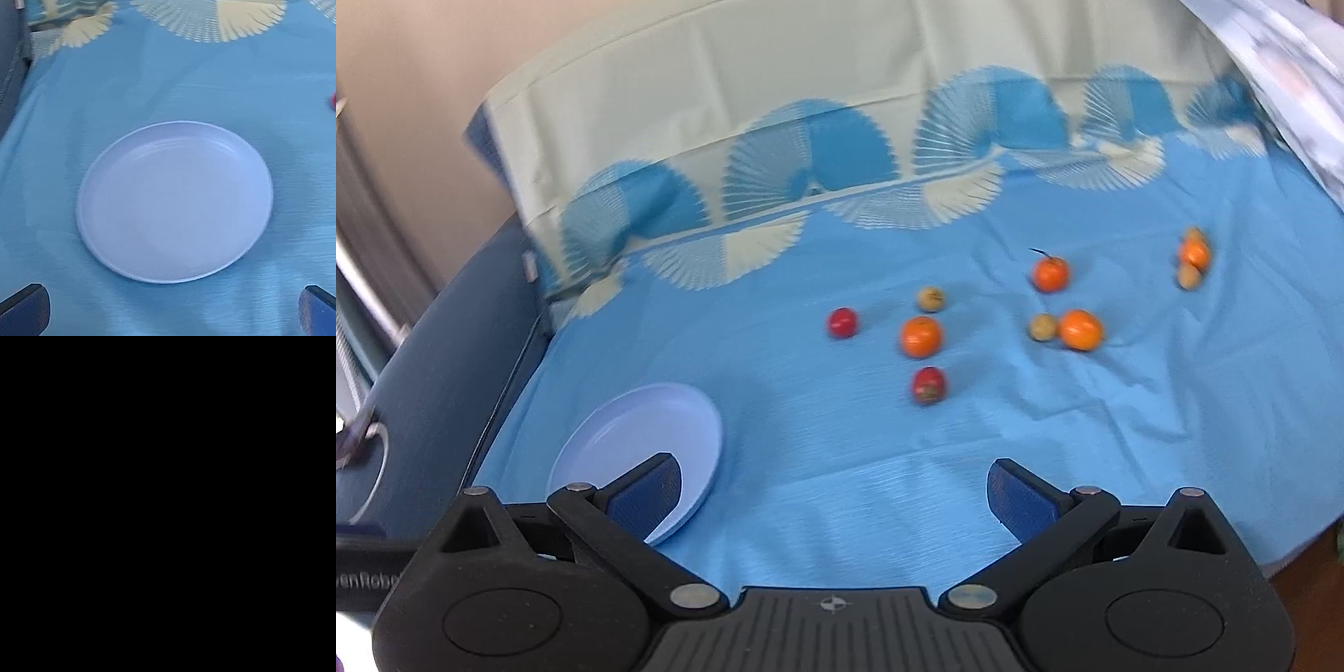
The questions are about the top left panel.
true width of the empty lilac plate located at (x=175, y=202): 198mm.
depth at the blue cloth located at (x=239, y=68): 509mm.
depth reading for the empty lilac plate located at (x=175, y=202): 398mm.
